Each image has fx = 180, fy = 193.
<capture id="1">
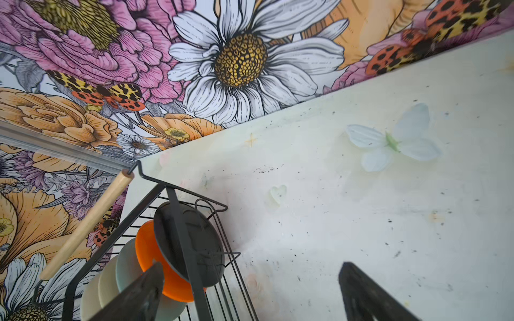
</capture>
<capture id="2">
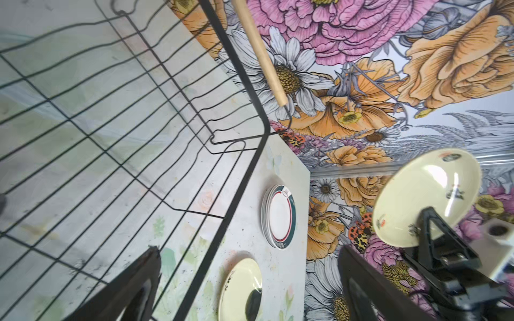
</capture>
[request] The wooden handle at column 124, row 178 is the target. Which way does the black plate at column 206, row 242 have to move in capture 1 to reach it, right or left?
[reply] left
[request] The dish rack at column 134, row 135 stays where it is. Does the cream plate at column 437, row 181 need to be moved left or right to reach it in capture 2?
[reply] left
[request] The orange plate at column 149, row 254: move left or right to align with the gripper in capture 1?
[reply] right
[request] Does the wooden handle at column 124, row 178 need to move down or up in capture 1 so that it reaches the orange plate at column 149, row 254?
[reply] down
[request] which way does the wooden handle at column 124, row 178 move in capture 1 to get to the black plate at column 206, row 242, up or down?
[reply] down
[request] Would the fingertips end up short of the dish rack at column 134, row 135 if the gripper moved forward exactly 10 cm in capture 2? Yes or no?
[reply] yes
